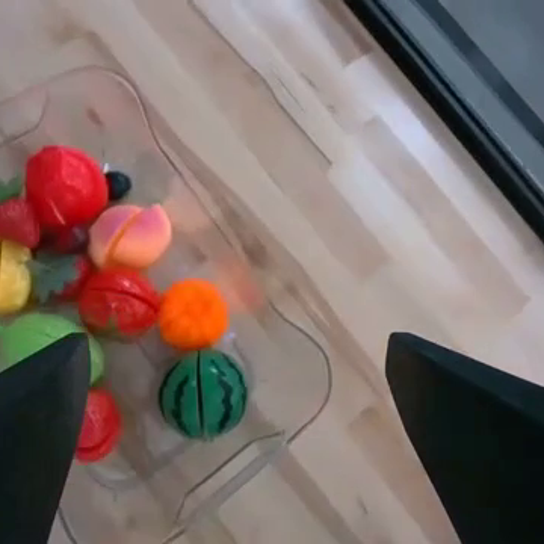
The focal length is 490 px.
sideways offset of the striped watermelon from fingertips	left 13 millimeters
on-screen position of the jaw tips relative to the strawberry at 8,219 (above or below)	below
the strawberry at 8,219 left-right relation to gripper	left
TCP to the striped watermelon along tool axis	172 millimeters
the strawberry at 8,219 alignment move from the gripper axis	left 142 millimeters; down 26 millimeters
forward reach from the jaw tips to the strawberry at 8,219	219 millimeters
